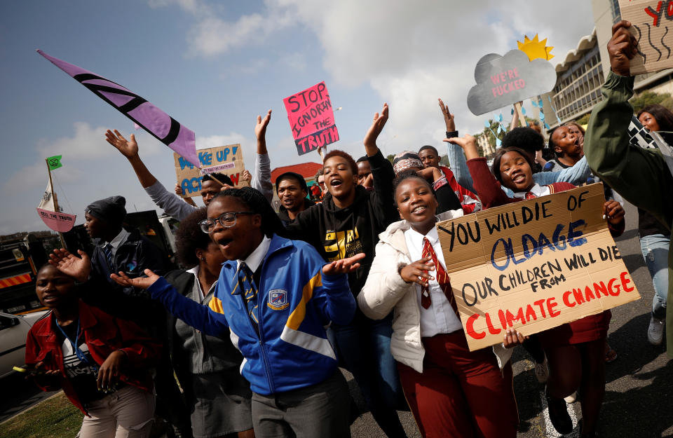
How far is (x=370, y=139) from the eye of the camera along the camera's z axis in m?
2.62

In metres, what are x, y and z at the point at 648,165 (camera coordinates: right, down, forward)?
(1.42, -0.24, 1.68)

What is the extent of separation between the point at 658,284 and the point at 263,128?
3.47 meters

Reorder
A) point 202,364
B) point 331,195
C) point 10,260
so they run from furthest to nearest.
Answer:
point 10,260 > point 331,195 > point 202,364

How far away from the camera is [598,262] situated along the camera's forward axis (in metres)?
2.11

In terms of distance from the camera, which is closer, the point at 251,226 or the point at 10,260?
the point at 251,226

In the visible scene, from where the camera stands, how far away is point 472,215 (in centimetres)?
199

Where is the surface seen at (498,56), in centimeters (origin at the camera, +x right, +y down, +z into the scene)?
(226, -226, 514)

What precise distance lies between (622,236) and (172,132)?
7.82 m

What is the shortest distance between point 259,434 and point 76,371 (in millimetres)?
1506

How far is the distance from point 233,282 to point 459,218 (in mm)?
1349

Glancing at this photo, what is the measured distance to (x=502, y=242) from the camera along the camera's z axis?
2082 mm

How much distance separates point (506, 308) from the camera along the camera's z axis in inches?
79.1

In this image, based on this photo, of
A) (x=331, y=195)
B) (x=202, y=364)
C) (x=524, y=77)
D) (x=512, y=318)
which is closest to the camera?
(x=512, y=318)

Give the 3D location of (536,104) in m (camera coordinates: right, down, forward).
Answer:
(4.34, -2.48, 8.01)

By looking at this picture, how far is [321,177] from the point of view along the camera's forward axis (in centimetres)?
393

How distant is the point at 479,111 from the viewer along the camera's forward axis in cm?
514

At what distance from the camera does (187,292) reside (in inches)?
104

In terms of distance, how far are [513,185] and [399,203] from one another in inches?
39.7

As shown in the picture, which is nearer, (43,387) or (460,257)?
(460,257)

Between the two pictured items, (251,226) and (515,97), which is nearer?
(251,226)

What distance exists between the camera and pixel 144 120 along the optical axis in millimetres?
3492

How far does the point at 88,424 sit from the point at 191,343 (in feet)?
3.15
